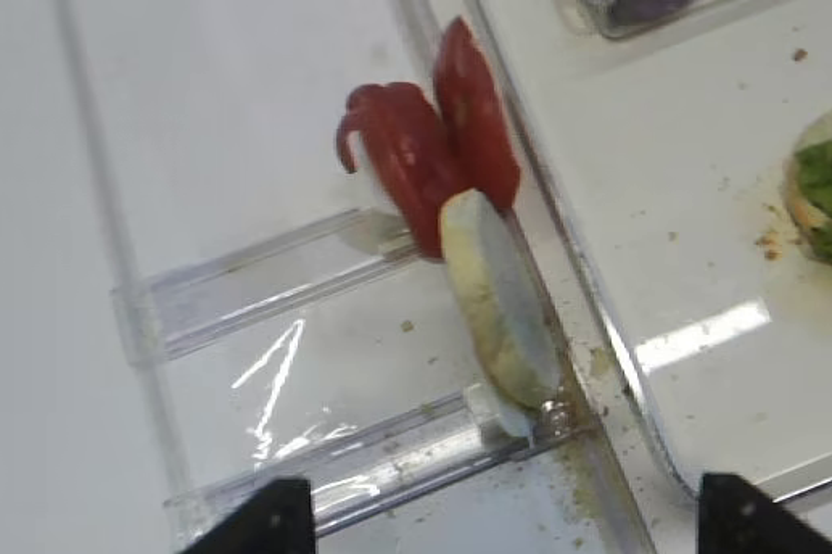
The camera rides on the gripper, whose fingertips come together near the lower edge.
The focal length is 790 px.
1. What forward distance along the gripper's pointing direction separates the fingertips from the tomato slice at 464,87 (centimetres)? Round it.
~24 cm
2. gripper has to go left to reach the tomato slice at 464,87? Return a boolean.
true
